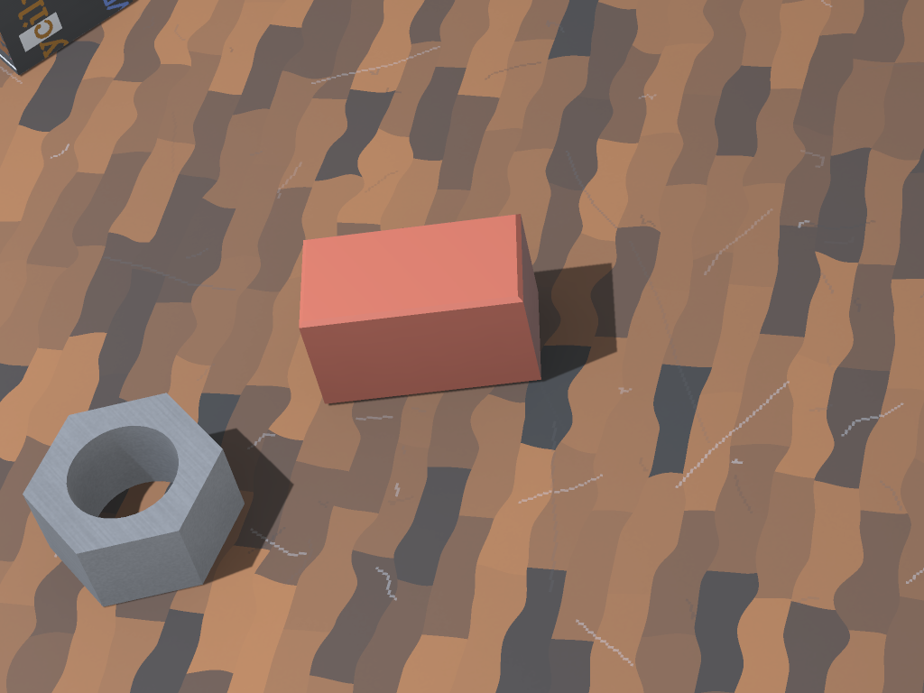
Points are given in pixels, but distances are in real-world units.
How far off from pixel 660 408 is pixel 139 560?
118mm

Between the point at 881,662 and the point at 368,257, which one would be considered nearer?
the point at 881,662

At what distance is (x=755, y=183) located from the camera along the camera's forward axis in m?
0.575

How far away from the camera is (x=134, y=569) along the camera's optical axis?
0.519 meters

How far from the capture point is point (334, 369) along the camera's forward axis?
543mm

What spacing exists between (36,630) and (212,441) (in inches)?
2.20

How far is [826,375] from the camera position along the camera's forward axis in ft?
1.754

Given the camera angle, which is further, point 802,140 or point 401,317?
point 802,140

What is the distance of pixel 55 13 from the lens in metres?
0.640

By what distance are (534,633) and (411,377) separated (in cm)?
7.2

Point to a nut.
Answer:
(122,463)

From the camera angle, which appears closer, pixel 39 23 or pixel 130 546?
pixel 130 546

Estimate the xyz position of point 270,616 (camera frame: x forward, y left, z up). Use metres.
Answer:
(0.519, 0.041, -0.058)

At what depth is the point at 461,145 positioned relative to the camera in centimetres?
59.9

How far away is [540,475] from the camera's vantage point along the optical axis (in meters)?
0.530

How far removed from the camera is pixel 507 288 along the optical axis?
52.8cm

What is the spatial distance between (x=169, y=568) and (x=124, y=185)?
5.03 inches

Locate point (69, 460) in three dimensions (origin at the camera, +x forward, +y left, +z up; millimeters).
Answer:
(529, 85, -25)
